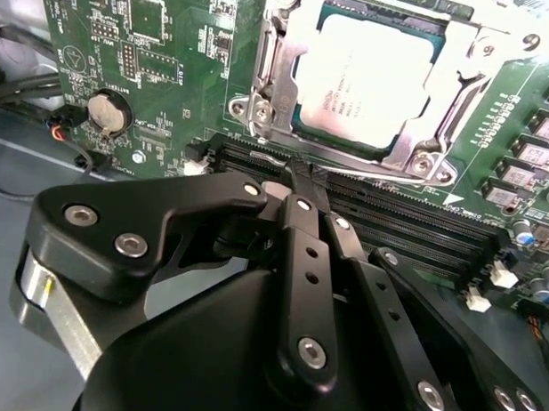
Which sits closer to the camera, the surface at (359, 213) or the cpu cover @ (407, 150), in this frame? Looks like the cpu cover @ (407, 150).
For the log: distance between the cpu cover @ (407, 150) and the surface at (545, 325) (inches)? 4.9 in or so.
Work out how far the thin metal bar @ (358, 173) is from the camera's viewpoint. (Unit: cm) Roughly 15.9 cm from the viewpoint.
